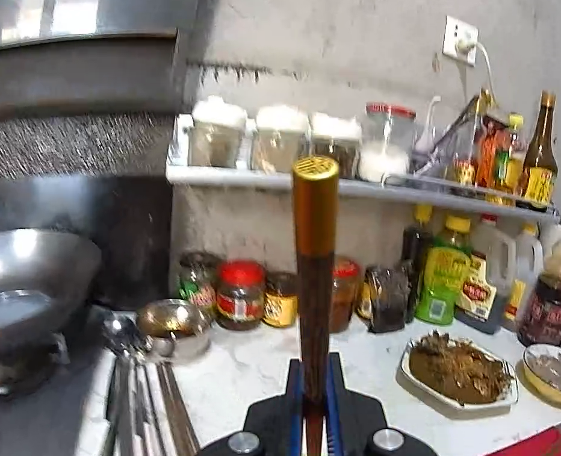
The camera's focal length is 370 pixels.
**Question:** Is pixel [340, 443] more than 3.5cm from where the picture was taken? (yes/no)
**Answer:** yes

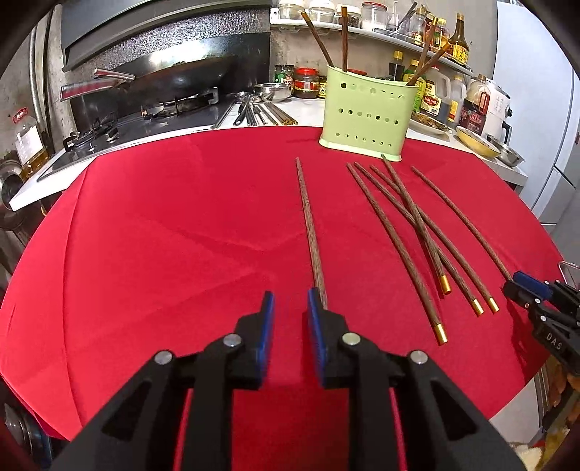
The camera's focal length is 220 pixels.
**Question:** Is pixel [155, 128] more than 100cm from where the picture was taken? (yes/no)
**Answer:** no

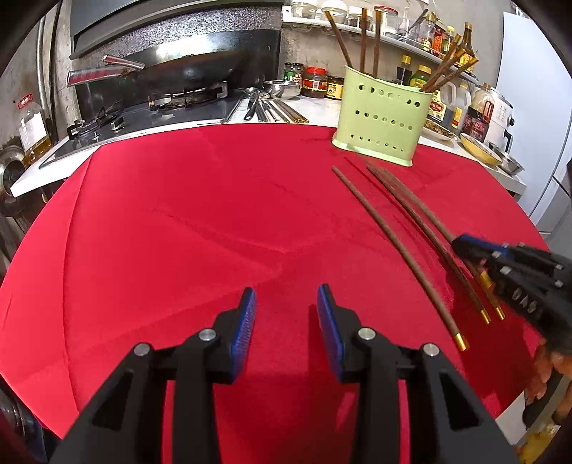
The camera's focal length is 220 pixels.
**Question:** Is pixel [369, 299] more than 10cm from where the picture was taken? (yes/no)
**Answer:** yes

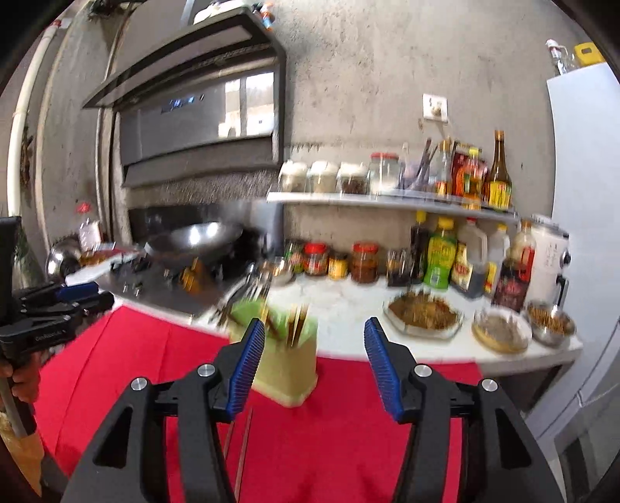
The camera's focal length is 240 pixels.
**Question:** Is pixel [219, 211] more than 200cm from where the picture was taken? (yes/no)
**Answer:** no

